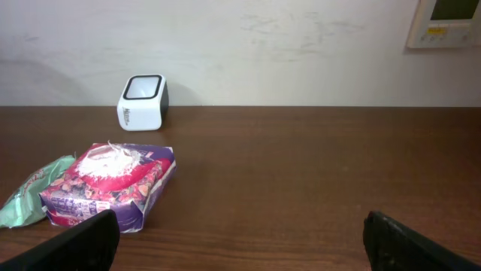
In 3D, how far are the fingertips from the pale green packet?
32.1 centimeters

